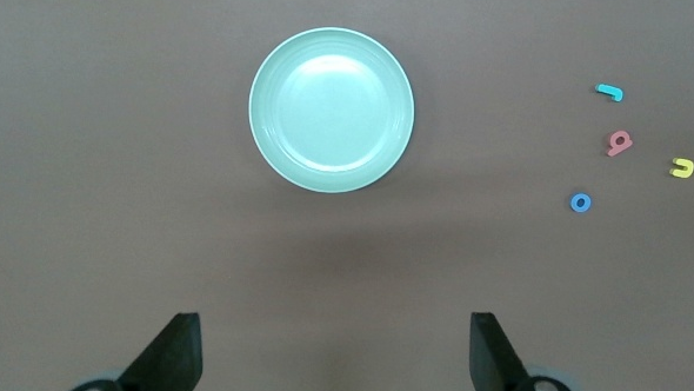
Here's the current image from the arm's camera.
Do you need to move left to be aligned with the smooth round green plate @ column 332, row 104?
Yep
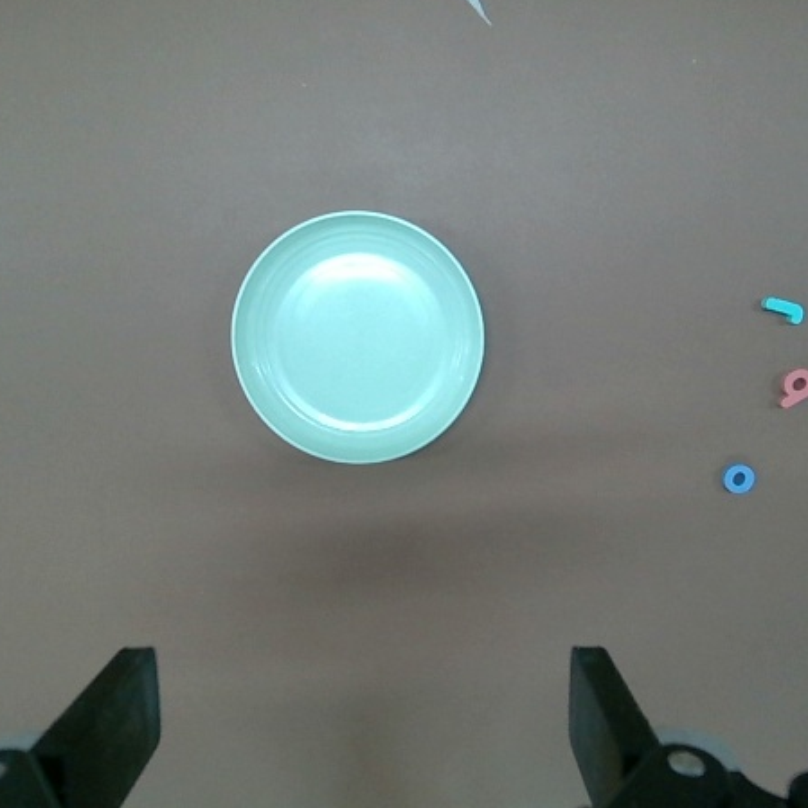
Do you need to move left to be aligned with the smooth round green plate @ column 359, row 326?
Yep
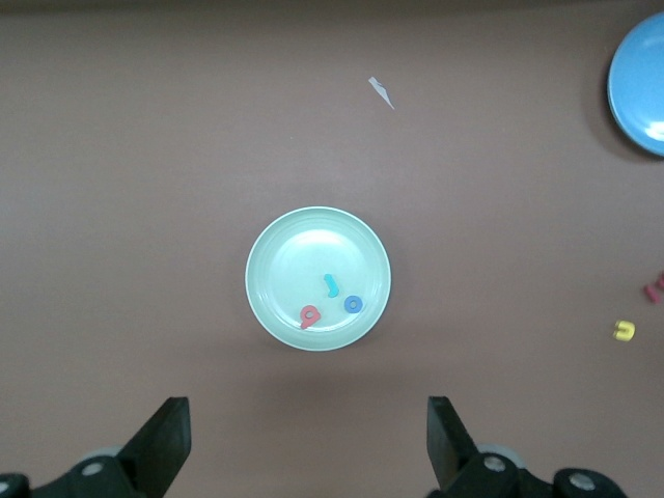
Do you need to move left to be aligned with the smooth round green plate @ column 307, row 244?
Yep
